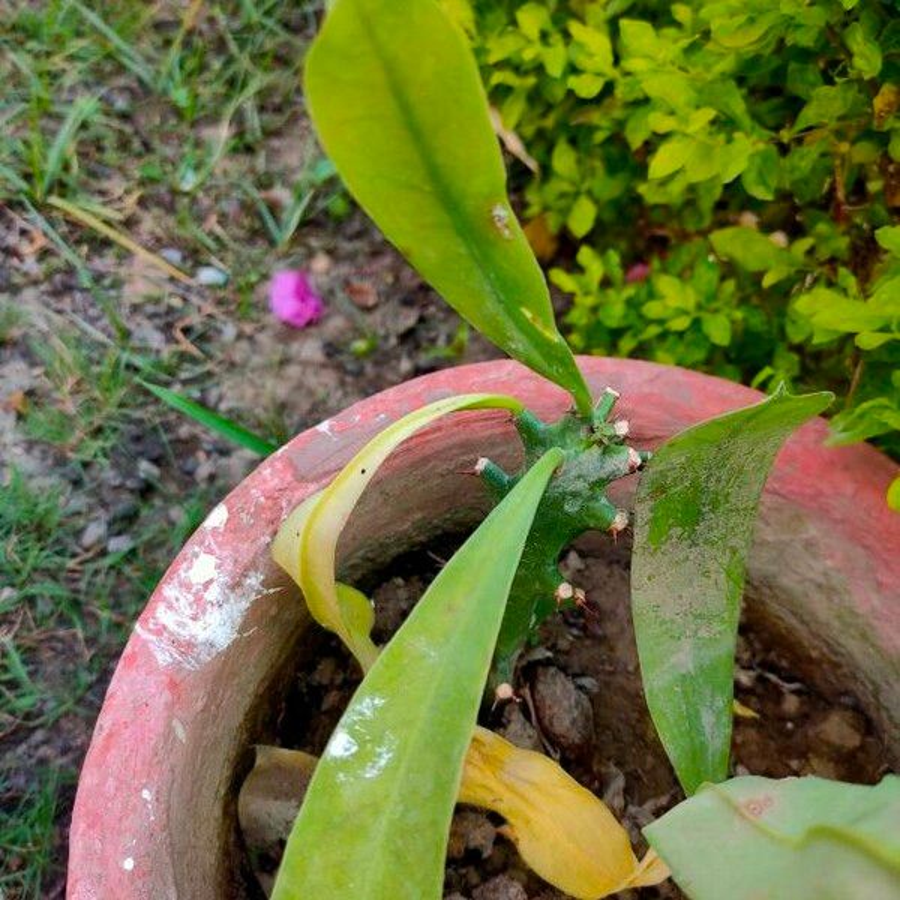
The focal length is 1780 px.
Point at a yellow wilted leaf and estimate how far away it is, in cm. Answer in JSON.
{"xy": [332, 515], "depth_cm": 49.3}
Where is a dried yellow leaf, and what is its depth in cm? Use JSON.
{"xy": [554, 821], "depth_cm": 53.3}
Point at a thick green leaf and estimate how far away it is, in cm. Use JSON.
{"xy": [701, 572], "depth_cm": 53.5}
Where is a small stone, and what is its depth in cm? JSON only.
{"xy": [563, 710], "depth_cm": 61.8}
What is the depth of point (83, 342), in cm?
77.0
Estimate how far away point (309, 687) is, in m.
0.628
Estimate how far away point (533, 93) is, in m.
0.737
